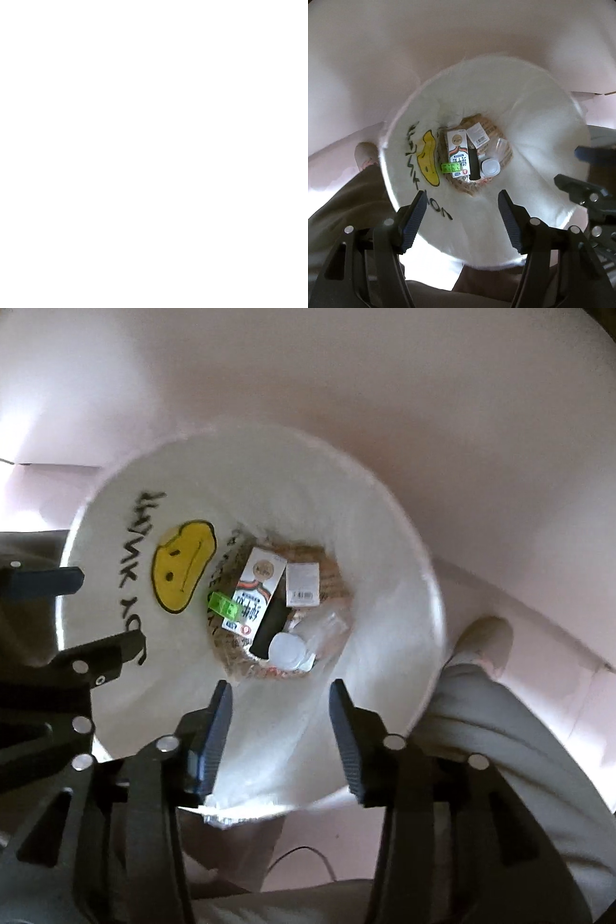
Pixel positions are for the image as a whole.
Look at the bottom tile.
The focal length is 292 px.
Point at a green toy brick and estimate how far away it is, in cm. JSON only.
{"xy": [222, 607], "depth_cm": 38.5}
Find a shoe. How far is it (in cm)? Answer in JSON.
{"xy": [484, 640], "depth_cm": 34.3}
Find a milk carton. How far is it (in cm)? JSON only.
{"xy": [256, 596], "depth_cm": 38.3}
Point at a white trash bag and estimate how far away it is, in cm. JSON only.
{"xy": [330, 497], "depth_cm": 16.7}
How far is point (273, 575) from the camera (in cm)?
37.5
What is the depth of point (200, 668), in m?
0.344
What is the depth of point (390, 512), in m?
0.127
